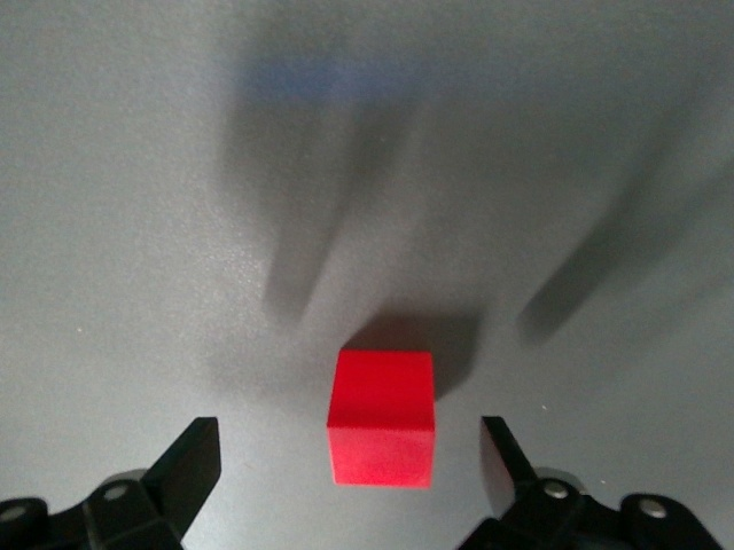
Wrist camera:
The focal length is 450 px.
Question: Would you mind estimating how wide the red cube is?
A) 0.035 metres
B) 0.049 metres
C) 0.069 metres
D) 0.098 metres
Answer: A

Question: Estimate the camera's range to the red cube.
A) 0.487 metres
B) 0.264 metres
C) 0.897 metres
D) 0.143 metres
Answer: D

